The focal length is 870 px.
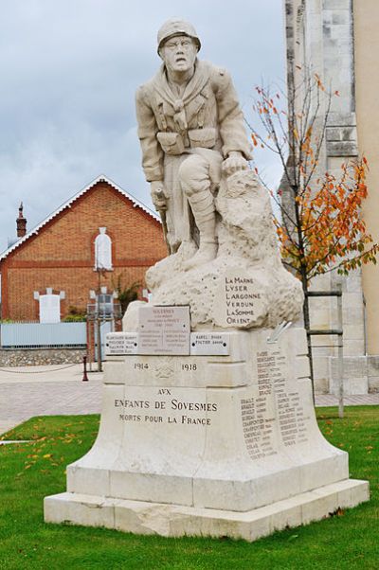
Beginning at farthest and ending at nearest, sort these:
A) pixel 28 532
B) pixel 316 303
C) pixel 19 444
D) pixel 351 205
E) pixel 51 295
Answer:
pixel 51 295
pixel 316 303
pixel 351 205
pixel 19 444
pixel 28 532

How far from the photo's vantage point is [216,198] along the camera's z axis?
7961mm

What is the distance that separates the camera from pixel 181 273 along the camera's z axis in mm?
7902

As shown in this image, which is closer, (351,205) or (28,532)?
(28,532)

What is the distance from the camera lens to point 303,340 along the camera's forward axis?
26.1ft

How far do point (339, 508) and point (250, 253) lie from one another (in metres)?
2.35

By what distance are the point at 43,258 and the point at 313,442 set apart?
1558 inches

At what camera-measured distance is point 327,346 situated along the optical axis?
19641mm

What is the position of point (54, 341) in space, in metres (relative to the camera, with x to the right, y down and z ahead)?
(-6.47, 2.70, 41.72)

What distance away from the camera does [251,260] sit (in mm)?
7621

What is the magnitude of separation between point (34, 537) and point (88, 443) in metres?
5.37

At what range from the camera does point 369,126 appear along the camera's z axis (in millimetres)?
20641

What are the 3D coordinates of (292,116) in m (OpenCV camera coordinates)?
(1.97, -3.23, 16.70)

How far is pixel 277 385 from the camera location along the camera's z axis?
24.8 feet

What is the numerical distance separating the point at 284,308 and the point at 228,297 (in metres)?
0.62

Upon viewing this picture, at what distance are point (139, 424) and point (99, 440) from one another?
0.46m

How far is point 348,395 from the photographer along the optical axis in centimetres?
1939

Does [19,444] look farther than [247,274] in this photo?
Yes

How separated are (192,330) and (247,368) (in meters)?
0.58

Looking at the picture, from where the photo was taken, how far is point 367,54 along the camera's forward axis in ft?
67.6

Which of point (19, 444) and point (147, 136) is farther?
point (19, 444)

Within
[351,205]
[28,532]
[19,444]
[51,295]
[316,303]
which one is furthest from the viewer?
[51,295]

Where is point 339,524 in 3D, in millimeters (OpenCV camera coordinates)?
(1215, 1935, 7043)
